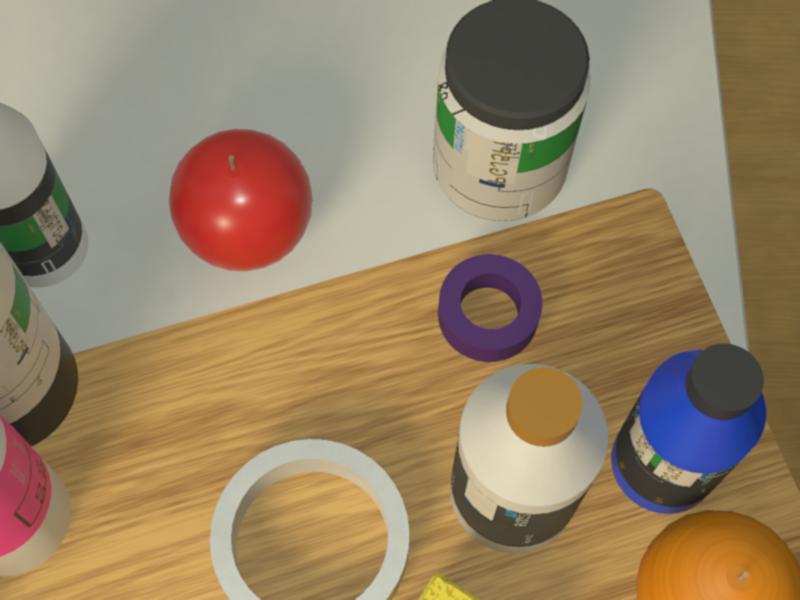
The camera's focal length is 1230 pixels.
> Determine the additional camera distance of the jar seen at 509,108 over the bottle seen at 526,456. (Unit: inches) Digits only.
3.1
> If I drew a straight line from the jar seen at 509,108 to the bottle seen at 526,456, how long would it be in inches? Digits only.
6.9
> So how far away from us is the spot at pixel 590,35 in this picture in inches? Digits only.
29.0
> From the camera, how far is the spot at pixel 638,443 in inches? Digits only.
22.5
> what is distance of the spot at pixel 229,542 to the camera
(Unit: inches) Digits only.
23.2
> From the camera's point of view, is the spot at pixel 270,255 more than 20 inches away?
yes
